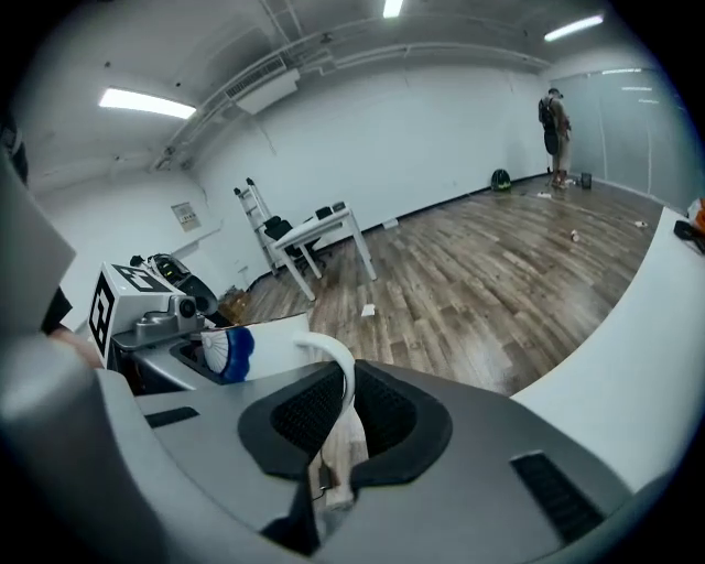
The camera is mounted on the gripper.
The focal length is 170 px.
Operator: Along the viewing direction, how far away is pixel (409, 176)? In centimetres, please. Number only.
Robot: 261.5
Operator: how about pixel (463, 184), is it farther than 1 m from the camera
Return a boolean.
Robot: true
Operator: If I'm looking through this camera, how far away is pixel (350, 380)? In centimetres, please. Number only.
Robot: 10.0
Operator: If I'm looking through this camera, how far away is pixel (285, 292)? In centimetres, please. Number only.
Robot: 234.9
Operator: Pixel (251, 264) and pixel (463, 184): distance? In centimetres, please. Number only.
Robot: 463.2
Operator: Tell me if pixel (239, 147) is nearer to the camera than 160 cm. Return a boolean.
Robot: false
